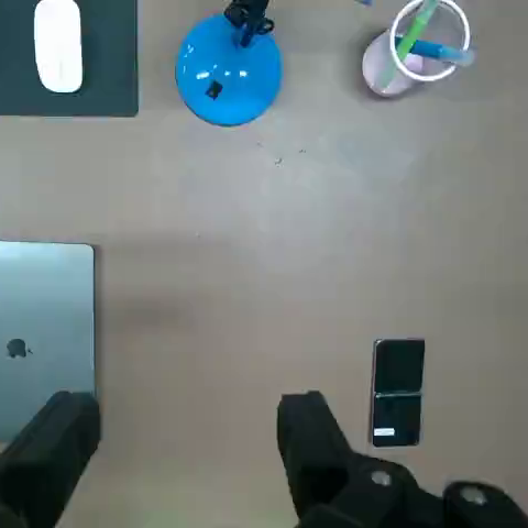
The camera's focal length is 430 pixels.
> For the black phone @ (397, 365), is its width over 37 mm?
Yes
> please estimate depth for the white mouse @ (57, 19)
Around 522 mm
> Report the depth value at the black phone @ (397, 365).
Around 628 mm
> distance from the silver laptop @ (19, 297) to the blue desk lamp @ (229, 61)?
Around 427 mm
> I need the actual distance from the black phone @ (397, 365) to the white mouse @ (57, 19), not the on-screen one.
Around 658 mm
